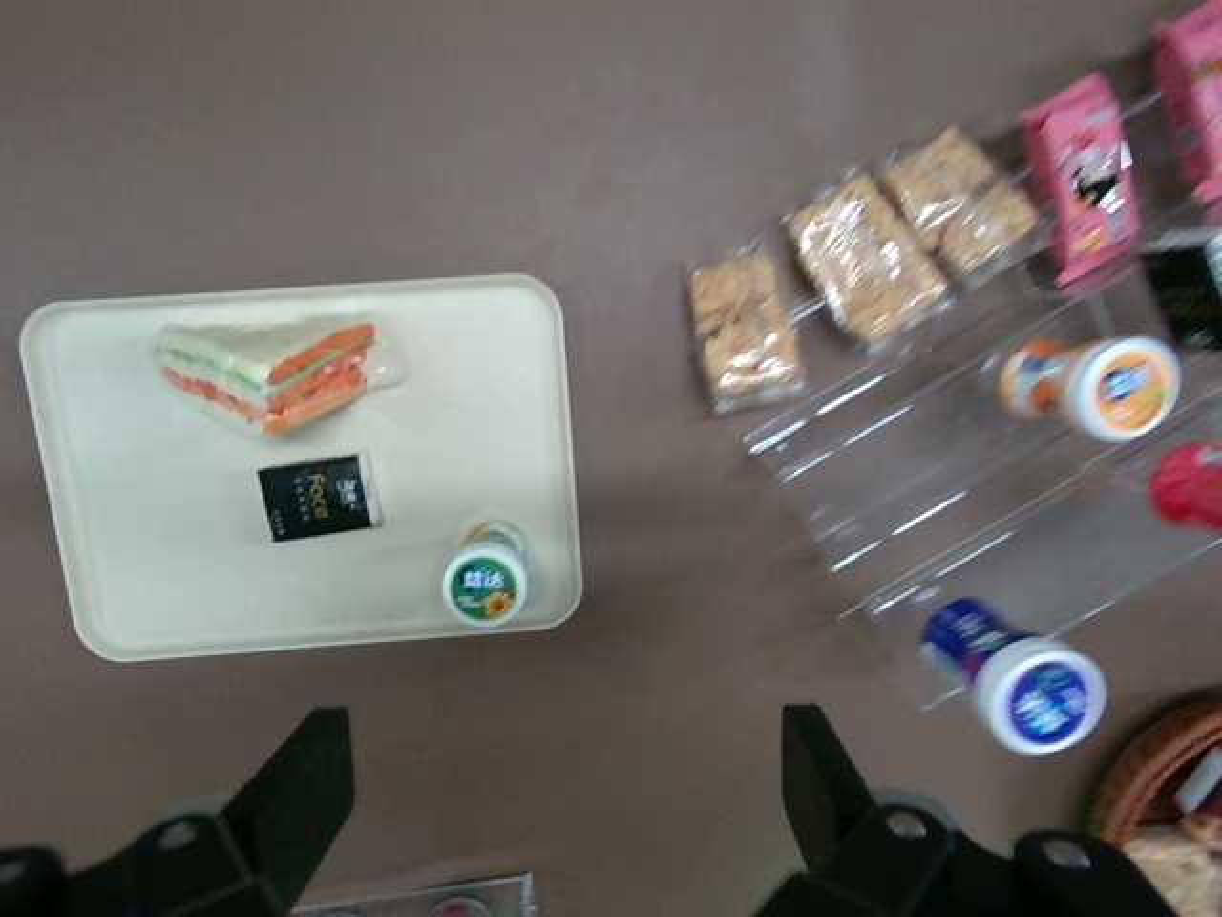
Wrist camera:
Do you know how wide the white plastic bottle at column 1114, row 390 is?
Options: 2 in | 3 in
2 in
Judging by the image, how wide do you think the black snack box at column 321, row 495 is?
2 in
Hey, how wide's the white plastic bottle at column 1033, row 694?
2 in
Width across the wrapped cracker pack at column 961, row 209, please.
3 in
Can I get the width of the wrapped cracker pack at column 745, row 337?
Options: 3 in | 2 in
3 in
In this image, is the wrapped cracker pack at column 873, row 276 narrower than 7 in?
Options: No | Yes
Yes
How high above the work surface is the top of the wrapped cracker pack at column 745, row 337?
2 in
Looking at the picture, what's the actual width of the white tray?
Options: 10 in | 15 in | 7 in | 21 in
10 in
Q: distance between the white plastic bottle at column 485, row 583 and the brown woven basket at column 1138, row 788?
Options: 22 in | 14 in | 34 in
22 in
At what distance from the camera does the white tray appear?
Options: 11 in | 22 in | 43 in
22 in
